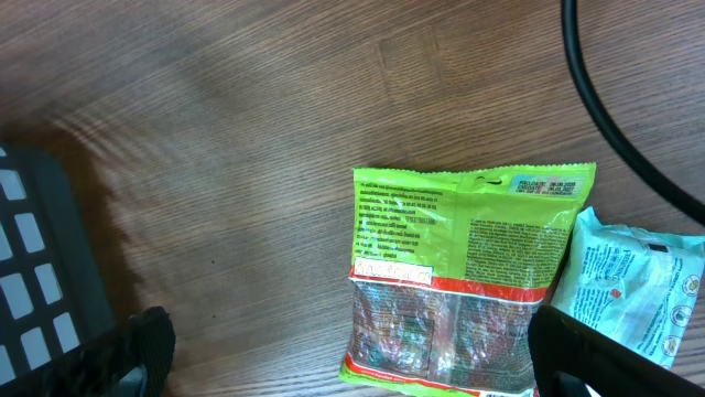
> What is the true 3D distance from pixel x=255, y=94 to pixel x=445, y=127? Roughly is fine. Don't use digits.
fourteen centimetres
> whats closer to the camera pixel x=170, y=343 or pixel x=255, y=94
pixel x=170, y=343
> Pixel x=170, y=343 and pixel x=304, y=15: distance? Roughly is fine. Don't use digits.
twenty-two centimetres
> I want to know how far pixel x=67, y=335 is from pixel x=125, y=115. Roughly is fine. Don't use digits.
sixteen centimetres
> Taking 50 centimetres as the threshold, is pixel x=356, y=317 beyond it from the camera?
nope
